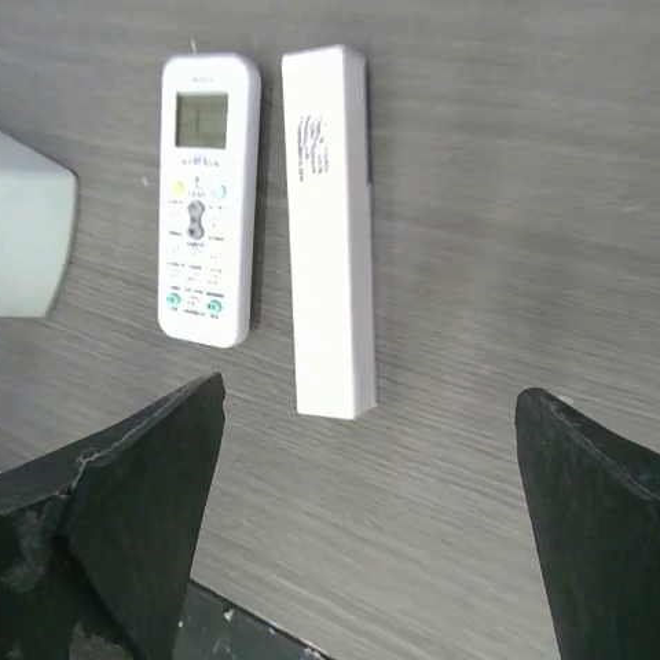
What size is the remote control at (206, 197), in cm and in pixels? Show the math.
Actual size ≈ 13.0 cm
Endpoints: (201, 342), (212, 53)
Size in the image = √((212 - 201)² + (342 - 53)²) = 289 px
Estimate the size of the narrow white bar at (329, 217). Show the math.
Actual size ≈ 15.0 cm
Endpoints: (322, 49), (338, 417)
Size in the image = √((338 - 322)² + (417 - 49)²) = 368 px
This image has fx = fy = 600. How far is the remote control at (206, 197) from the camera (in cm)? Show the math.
Depth = focal length × actual size / size in the image = 600 × 13.0 / 289 = 27.0 cm
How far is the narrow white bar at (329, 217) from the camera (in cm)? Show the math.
Depth = focal length × actual size / size in the image = 600 × 15.0 / 368 = 24.5 cm
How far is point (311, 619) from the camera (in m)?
0.310
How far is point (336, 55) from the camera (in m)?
0.232
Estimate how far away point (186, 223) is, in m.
0.278
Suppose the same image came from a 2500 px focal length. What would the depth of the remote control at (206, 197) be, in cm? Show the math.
Depth = focal length × actual size / size in the image = 2500 × 13.0 / 289 = 112.5 cm
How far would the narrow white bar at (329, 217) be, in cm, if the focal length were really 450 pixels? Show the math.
Depth = focal length × actual size / size in the image = 450 × 15.0 / 368 = 18.3 cm
